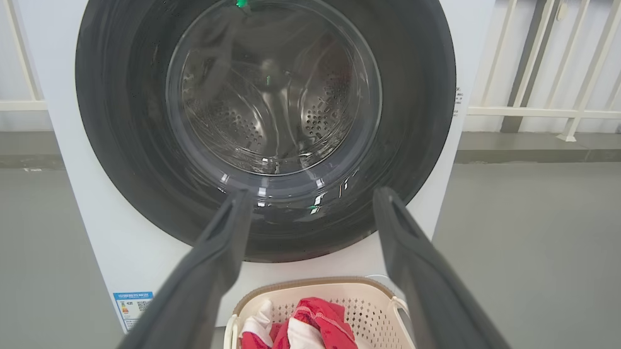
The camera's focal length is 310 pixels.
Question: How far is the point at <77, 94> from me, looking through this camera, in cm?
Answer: 35.2 centimetres.

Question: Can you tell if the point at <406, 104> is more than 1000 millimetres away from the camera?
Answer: No.

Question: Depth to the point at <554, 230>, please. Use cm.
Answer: 105.6 centimetres.

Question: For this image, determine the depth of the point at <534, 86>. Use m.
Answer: 1.396 metres.

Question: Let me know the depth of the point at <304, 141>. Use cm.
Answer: 50.3 centimetres.

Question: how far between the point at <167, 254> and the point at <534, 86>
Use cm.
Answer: 166.5 centimetres.

